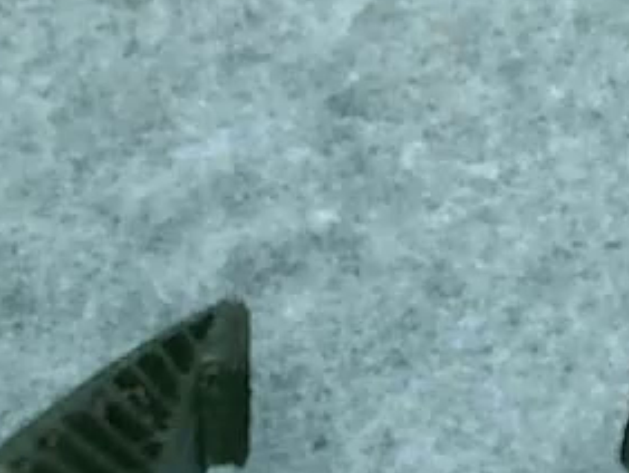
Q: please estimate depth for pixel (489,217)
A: 12.8 cm.
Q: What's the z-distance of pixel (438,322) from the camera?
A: 12.9 cm.
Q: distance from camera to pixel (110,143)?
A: 12.5 cm.
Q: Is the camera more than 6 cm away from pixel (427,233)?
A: Yes.
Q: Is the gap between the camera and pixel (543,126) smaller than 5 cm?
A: No.
